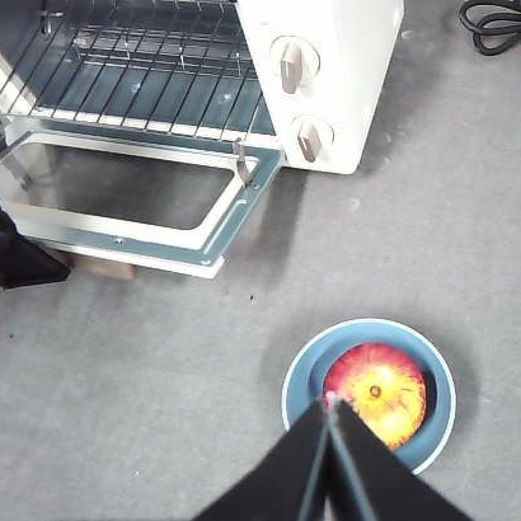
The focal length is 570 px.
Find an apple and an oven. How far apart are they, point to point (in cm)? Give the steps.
Apple: at (374, 375), depth ≈ 40.2 cm
Oven: at (170, 92), depth ≈ 57.9 cm
Offset in the image plane ≈ 32.6 cm
Depth offset = 57.9 - 40.2 = 17.7 cm
Straight-line distance = sqrt(offset in the image plane^2 + depth offset^2) = sqrt(32.6^2 + 17.7^2) = 37.1 cm
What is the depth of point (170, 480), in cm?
44.7
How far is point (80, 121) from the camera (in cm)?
55.9
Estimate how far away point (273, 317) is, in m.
0.496
